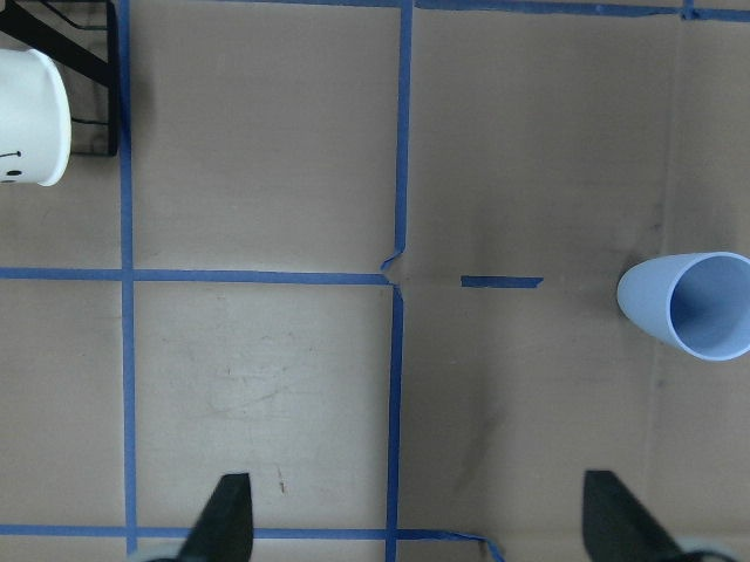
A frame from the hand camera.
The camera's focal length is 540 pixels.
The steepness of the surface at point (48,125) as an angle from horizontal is 42°.
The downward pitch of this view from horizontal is 85°.
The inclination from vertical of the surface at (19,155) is 31°.
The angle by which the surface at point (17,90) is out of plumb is 46°.
